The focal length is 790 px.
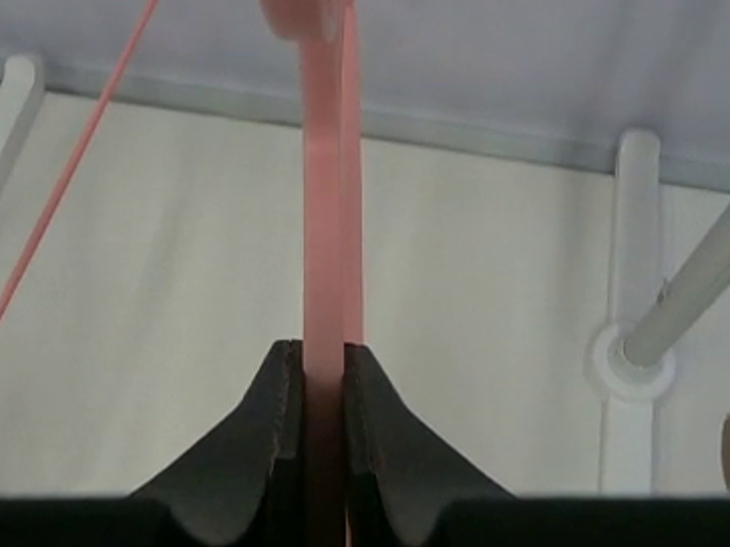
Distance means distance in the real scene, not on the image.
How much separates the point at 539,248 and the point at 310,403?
504 millimetres

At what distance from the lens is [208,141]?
64.8 centimetres

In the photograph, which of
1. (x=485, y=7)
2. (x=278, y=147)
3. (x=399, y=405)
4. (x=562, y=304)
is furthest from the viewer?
(x=278, y=147)

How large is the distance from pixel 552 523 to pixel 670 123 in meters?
0.625

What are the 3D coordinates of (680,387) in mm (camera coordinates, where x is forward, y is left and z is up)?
(561, -220, -79)

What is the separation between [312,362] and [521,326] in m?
0.473

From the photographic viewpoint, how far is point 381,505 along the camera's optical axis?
0.074 meters

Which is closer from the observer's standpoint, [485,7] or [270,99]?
[485,7]

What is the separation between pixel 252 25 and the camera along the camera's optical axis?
591 millimetres

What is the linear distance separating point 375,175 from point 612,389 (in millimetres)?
242

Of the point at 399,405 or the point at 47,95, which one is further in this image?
the point at 47,95

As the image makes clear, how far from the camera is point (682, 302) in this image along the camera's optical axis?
421 millimetres

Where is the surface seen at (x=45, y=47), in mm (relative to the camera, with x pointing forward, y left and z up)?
(667, 279, 197)

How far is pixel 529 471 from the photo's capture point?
0.541 meters

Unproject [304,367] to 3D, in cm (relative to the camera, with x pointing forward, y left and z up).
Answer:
(12.4, 1.0, -1.5)

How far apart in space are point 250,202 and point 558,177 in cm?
24.5

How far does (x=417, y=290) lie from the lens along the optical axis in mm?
593

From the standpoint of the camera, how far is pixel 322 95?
13.5 cm

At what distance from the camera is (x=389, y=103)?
2.127ft

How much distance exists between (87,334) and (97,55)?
249mm

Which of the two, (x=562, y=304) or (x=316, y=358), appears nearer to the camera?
(x=316, y=358)

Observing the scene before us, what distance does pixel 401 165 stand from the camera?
0.635m

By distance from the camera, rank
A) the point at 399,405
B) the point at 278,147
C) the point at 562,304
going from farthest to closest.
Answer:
the point at 278,147 → the point at 562,304 → the point at 399,405
